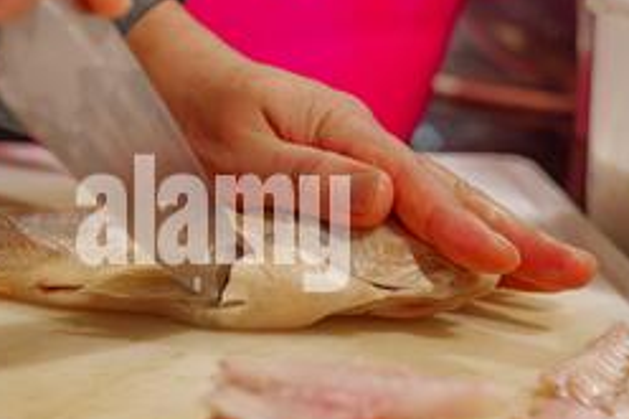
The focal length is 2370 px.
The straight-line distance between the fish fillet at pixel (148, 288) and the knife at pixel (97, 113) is 11.1cm.
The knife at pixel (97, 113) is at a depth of 101.0cm.
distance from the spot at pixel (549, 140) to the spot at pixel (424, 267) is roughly 36.1cm
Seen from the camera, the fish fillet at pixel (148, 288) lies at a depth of 108.9cm.
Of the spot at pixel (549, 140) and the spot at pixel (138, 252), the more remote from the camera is the spot at pixel (549, 140).
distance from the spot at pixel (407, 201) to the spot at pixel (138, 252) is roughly 13.3cm
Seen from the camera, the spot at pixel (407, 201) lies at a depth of 112.8cm.
